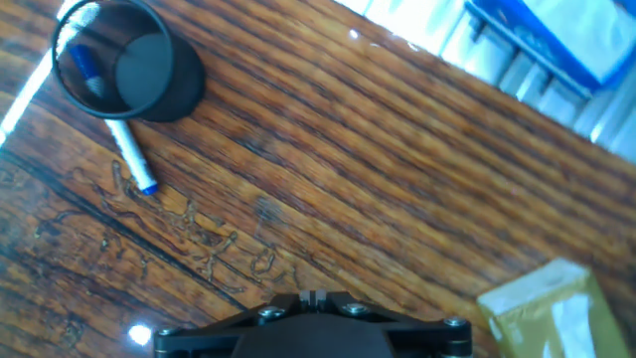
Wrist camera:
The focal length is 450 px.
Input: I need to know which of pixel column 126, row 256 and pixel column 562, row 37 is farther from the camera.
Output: pixel column 126, row 256
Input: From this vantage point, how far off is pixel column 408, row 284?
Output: about 431 mm
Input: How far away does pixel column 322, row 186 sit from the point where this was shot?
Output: about 426 mm
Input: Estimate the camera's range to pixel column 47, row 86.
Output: about 419 mm
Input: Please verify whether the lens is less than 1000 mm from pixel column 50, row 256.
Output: yes
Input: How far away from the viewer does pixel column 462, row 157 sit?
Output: about 425 mm
